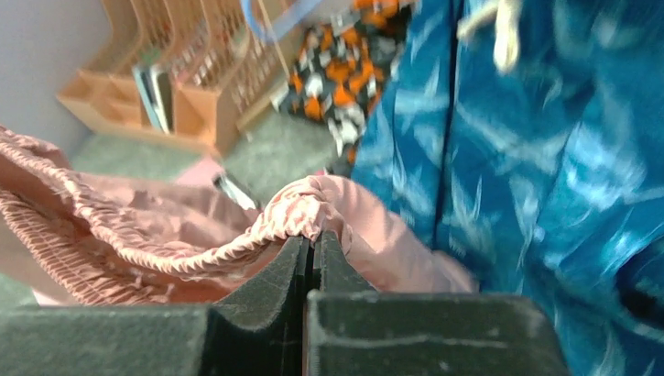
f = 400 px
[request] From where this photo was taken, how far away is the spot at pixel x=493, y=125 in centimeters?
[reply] 32.2 centimetres.
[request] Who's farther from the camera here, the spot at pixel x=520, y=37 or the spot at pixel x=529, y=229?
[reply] The spot at pixel x=529, y=229.
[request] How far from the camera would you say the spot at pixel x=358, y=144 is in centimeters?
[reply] 47.3 centimetres.
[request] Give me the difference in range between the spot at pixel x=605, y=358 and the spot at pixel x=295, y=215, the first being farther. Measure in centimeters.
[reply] 8.8 centimetres.
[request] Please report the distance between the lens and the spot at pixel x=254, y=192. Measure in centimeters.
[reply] 59.9 centimetres.
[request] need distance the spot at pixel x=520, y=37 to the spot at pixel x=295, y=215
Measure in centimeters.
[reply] 20.9 centimetres.
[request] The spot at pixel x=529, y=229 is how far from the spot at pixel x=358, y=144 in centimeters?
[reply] 21.4 centimetres.
